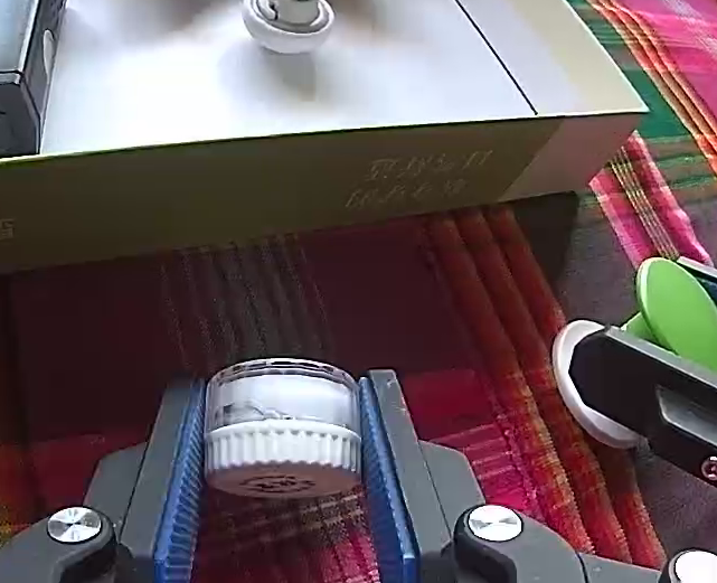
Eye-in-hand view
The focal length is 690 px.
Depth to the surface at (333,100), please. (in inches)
7.3 in

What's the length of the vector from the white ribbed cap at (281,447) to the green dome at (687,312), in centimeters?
9.2 cm

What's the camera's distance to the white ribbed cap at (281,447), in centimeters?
10.6 cm

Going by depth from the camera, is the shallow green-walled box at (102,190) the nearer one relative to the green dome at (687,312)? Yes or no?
yes

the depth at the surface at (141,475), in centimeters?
9.1 cm

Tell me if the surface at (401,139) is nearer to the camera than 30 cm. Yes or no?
yes

